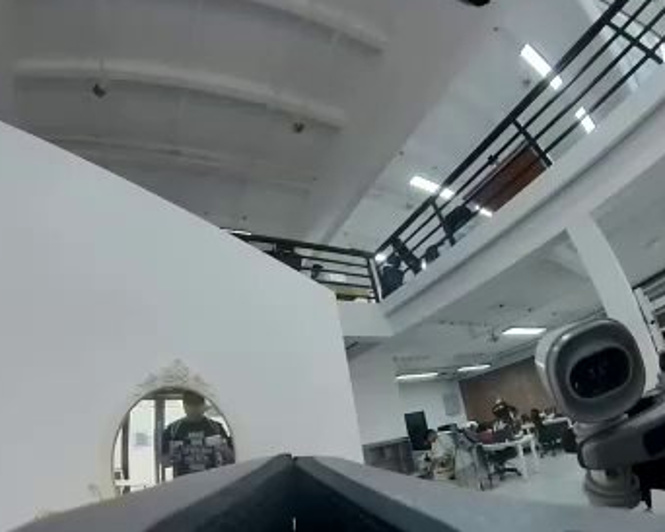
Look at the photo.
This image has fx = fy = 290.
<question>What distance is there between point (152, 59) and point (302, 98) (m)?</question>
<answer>Roughly 2.360m.</answer>
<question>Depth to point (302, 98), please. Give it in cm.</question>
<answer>Approximately 459.6cm.</answer>
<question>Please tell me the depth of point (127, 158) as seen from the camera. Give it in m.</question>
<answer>Close to 4.441m.</answer>
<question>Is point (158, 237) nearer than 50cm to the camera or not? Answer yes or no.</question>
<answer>No</answer>
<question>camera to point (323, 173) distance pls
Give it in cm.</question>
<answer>Around 588.9cm.</answer>
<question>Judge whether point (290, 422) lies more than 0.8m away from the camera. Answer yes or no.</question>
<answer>Yes</answer>
